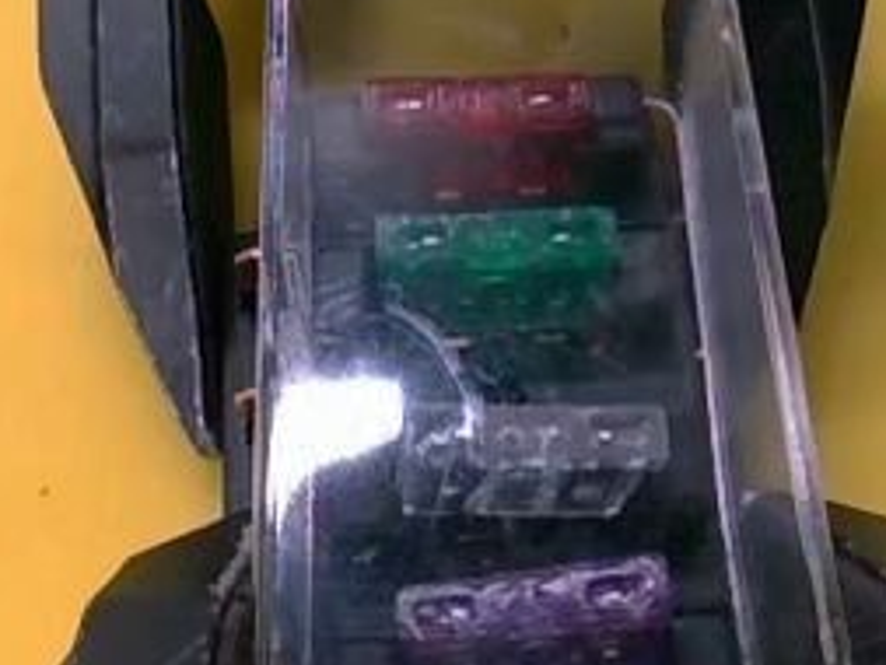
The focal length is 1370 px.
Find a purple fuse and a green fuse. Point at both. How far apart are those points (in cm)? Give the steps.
Purple fuse: at (555, 635), depth ≈ 9.1 cm
Green fuse: at (460, 267), depth ≈ 10.6 cm
Difference across the image ≈ 2.7 cm
Depth difference = 10.6 - 9.1 = 1.5 cm
Total distance = √(difference across the image² + depth difference²) = √(2.7² + 1.5²) = 3.1 cm
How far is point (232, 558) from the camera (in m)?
0.09
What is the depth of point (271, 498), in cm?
9.5
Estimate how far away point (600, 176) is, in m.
0.11
